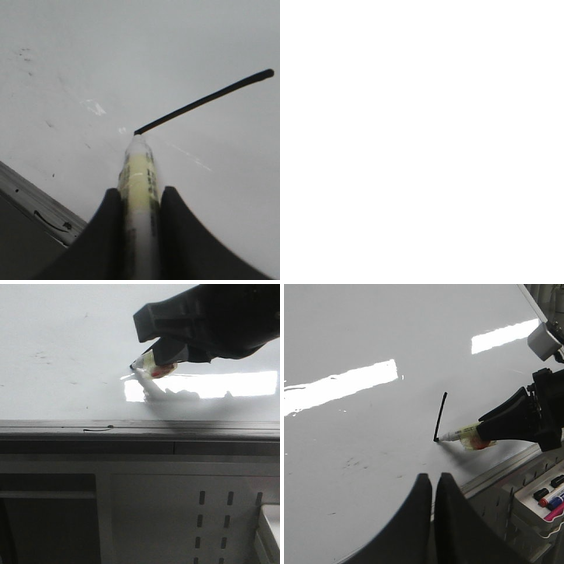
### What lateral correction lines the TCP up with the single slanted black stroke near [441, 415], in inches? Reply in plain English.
That's 0.6 in to the right.

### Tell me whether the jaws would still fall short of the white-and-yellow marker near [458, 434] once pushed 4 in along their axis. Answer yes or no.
Yes.

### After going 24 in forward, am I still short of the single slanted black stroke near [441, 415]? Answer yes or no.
No.

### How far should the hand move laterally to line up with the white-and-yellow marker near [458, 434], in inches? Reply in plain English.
My estimate is 1.4 in to the right.

